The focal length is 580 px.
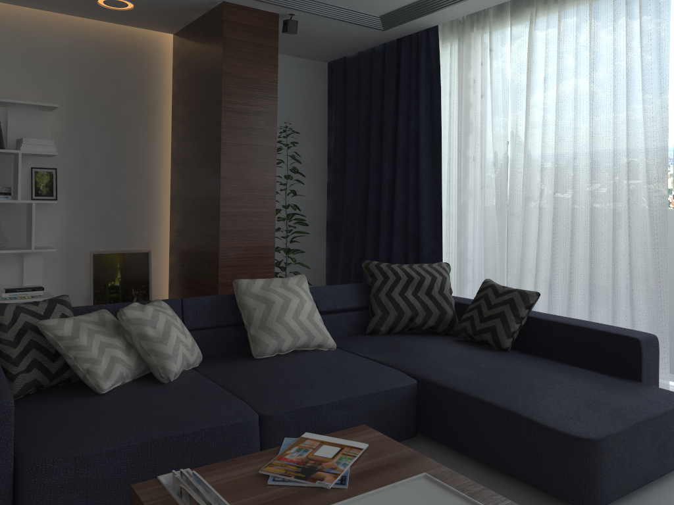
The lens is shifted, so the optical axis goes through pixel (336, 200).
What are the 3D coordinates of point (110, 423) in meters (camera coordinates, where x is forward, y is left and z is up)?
(2.06, 0.80, -0.79)

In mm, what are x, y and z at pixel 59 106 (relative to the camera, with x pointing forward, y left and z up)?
(4608, 2199, 749)

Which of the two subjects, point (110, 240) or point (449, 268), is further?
point (110, 240)

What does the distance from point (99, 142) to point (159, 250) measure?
1.05 meters

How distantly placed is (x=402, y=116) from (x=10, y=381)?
11.7ft

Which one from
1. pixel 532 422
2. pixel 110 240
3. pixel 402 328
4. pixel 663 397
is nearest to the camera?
pixel 532 422

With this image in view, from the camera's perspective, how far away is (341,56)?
5656 mm

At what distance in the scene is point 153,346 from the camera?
8.33ft

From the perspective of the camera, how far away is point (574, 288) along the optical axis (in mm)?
3726

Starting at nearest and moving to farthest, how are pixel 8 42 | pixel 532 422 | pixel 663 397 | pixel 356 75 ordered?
pixel 532 422 < pixel 663 397 < pixel 8 42 < pixel 356 75

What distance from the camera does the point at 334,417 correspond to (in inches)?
95.2

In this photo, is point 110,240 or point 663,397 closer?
point 663,397

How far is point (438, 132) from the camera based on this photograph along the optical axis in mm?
4668

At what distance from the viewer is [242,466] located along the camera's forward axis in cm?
169

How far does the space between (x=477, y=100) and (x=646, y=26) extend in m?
1.29

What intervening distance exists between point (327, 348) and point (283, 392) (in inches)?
27.5

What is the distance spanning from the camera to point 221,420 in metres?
2.16

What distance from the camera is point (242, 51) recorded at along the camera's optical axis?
4.24 meters

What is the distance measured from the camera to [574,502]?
6.86ft

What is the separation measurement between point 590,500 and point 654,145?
210 cm

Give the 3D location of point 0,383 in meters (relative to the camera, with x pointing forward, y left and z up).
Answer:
(1.91, 1.11, -0.60)

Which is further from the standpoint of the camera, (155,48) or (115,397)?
(155,48)

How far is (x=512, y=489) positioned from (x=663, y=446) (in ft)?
2.10
